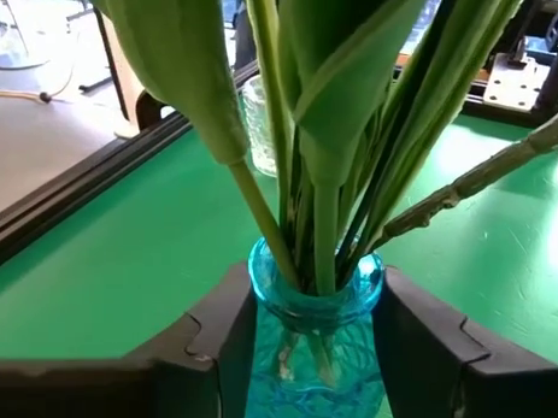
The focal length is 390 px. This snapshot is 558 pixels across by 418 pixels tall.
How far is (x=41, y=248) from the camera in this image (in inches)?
11.46

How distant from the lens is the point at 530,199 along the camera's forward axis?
336mm

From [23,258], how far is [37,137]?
7.441 ft

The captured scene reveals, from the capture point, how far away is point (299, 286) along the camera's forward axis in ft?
0.303

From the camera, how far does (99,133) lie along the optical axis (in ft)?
7.319

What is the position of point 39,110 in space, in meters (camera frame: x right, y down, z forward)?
(-1.504, -0.619, 2.442)

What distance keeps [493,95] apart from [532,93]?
46 millimetres

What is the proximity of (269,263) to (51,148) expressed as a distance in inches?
92.95

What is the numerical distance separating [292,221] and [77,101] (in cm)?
286.2

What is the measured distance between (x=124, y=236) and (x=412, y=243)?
0.725 ft

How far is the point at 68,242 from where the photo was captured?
0.970 feet

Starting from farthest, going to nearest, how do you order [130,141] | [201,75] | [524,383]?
[130,141], [201,75], [524,383]

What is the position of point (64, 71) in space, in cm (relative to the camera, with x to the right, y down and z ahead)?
(-159.9, -102.3, 290.8)

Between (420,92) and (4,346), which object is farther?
(4,346)

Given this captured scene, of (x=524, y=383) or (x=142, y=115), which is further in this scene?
(x=142, y=115)

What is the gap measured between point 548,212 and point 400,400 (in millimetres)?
318

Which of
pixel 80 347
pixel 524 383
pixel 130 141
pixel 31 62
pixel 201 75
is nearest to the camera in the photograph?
pixel 524 383

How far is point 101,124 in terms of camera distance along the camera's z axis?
230.7 centimetres

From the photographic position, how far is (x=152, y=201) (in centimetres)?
33.3

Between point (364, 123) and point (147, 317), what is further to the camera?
point (147, 317)

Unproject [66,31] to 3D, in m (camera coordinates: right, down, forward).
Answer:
(-1.894, -1.580, 3.485)

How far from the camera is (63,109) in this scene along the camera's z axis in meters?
2.458

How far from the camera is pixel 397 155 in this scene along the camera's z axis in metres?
0.075
